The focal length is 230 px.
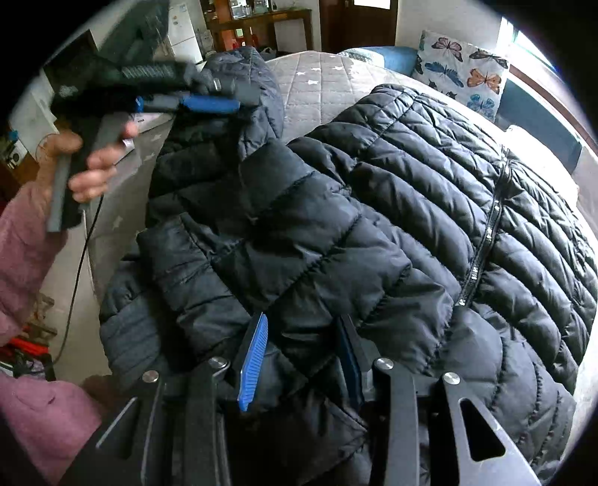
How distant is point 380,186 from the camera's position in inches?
7.08

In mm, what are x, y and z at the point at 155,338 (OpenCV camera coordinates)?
(-98, 54, 130)

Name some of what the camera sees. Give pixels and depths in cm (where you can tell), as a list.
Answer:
- large black quilted puffer jacket [429, 194]: 18.0 cm
- cable [76, 286]
- wooden shelf [258, 26]
- blue pillow [385, 56]
- grey star-patterned bed [321, 82]: 35.4 cm
- butterfly-print pillow [464, 75]

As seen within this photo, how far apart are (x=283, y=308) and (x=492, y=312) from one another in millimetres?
165

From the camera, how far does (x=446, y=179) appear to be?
0.612 feet

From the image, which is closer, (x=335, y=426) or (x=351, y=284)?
(x=335, y=426)

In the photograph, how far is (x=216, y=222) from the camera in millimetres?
156

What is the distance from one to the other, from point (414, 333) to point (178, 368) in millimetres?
148

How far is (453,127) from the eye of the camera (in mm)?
229

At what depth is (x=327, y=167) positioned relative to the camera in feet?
0.632

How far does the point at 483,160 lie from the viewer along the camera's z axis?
0.204m

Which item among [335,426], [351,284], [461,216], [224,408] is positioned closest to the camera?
[224,408]

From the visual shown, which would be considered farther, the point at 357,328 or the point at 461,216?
the point at 461,216

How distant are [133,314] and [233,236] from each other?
0.092 m

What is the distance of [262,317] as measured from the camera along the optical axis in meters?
0.118

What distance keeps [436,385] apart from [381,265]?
8.2cm

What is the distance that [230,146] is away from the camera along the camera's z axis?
17.0 cm

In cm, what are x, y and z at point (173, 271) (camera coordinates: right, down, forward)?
(-8.3, 0.8, 13.9)
